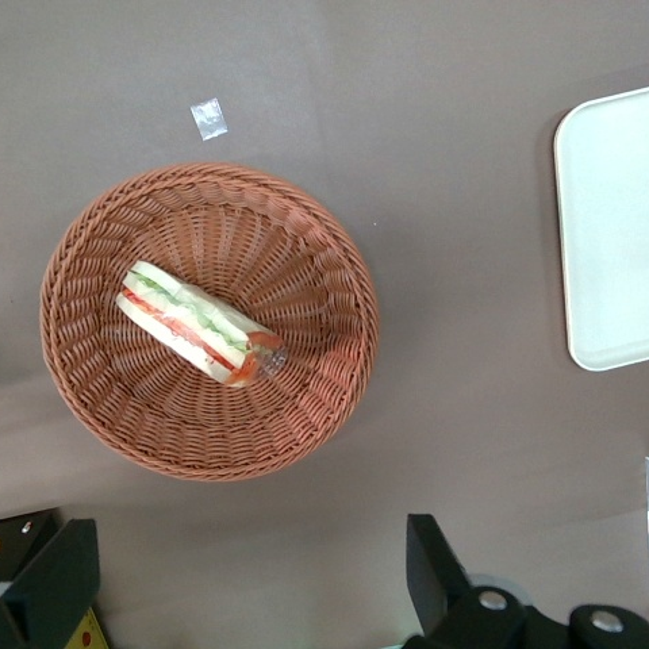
- which direction should the robot hand go, and how much, to face the sandwich straight on
(in cm)
= 5.7 left, then 1.7 up
- How far off is the sandwich from whoever took this picture, in cm? Leave out the unit.
= 40.9
- Robot, how far are your fingertips from the basket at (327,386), in cm? Leave out the unit.
= 34.7
